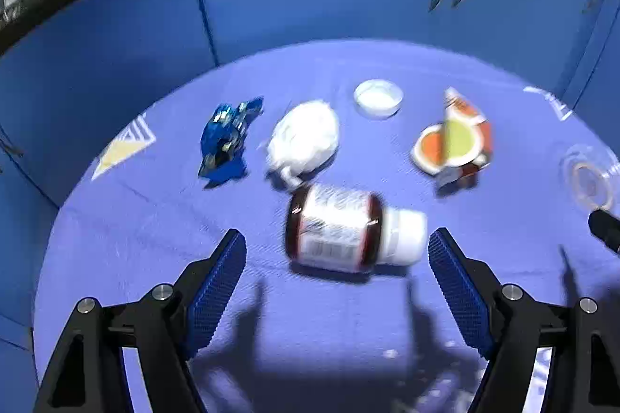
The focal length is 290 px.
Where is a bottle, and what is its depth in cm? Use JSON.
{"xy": [338, 227], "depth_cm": 13.3}
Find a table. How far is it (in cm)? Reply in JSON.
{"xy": [116, 237], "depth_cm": 16.6}
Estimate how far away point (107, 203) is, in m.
0.184
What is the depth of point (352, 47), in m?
0.322
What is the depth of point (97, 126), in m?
0.296
